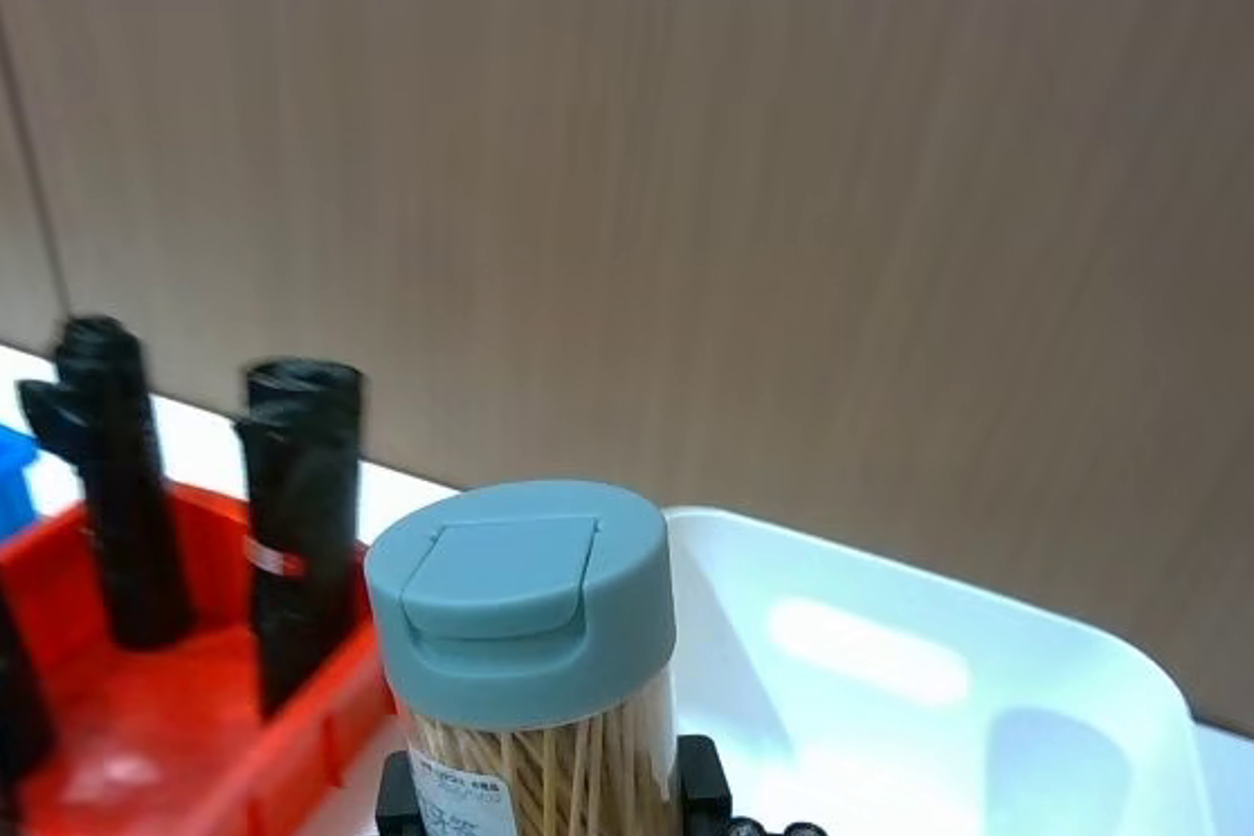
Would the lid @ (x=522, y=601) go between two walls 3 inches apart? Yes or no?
yes
